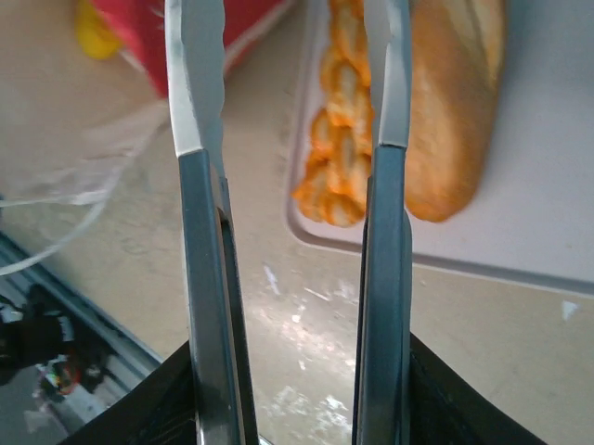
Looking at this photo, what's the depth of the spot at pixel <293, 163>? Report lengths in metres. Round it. I'd estimate 0.35 metres.
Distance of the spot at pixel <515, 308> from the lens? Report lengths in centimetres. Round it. Approximately 27 centimetres.
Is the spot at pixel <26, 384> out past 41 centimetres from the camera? yes
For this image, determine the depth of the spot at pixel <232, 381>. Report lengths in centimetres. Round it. Around 7 centimetres.
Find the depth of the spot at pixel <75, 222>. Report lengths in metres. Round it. It's 0.52 metres away.
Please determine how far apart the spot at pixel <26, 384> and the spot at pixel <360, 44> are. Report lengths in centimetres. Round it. Looks like 67 centimetres.
